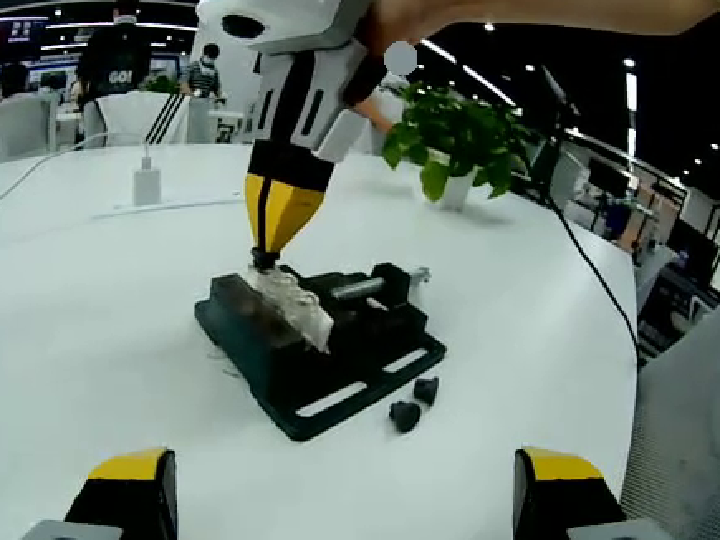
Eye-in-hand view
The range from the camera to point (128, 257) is 29.2 centimeters.
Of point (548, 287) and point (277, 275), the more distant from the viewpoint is point (548, 287).
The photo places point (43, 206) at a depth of 36.6 centimeters.
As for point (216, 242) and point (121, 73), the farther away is point (121, 73).
